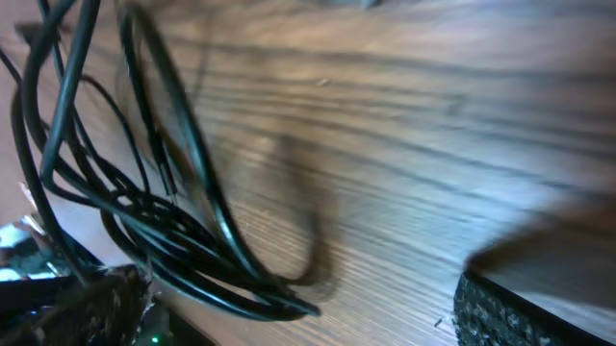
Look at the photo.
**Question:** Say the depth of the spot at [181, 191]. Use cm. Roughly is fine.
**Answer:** about 20 cm

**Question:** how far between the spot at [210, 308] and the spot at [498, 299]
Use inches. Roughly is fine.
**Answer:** about 12 in

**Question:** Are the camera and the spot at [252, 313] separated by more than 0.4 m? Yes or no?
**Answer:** no

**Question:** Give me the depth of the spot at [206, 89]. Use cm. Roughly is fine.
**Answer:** about 13 cm

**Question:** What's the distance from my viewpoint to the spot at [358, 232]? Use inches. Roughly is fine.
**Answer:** about 5 in

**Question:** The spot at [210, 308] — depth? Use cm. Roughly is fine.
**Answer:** about 31 cm

